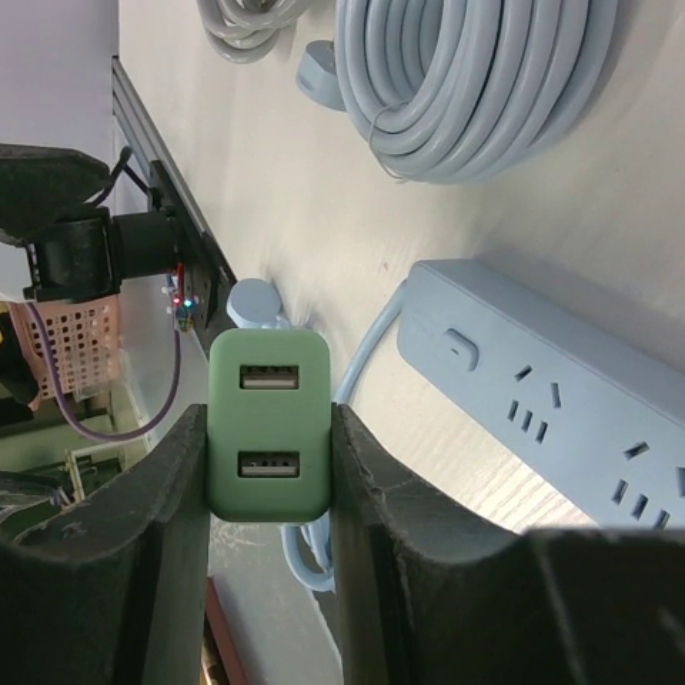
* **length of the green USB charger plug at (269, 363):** 1.5 in
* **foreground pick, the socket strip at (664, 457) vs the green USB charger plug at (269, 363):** The green USB charger plug
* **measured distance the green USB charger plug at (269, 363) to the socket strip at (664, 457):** 4.3 in
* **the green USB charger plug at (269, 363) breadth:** 1.0 in
